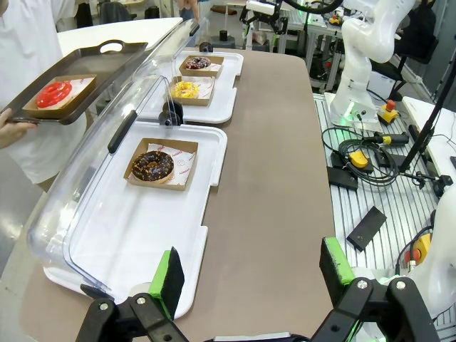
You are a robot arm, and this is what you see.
width across the chocolate donut at (x=154, y=167) - 0.090 metres
